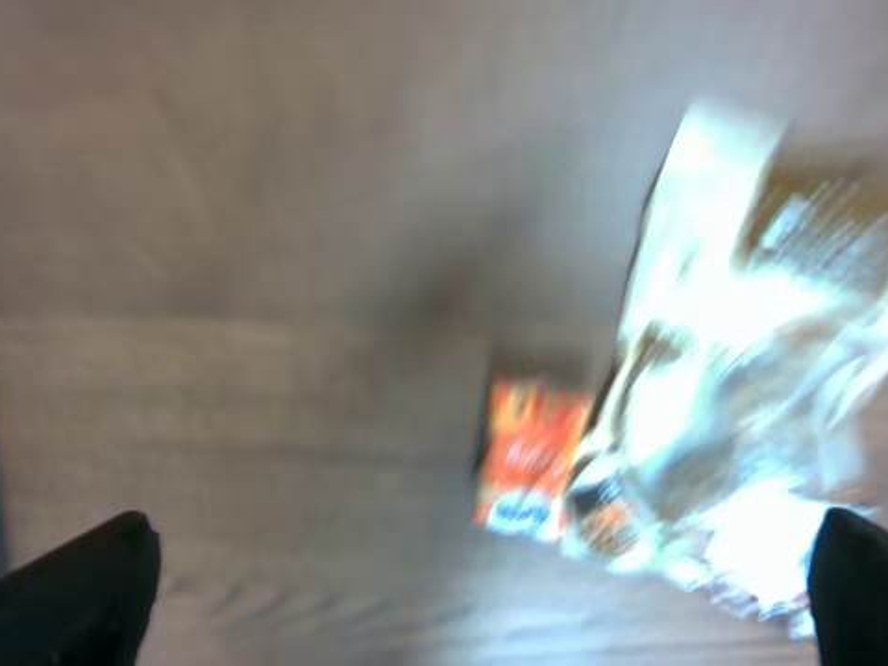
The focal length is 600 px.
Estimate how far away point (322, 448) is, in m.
0.345
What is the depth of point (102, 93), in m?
0.330
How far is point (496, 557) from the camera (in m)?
0.341
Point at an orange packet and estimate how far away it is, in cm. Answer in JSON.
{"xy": [539, 415], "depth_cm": 32.3}
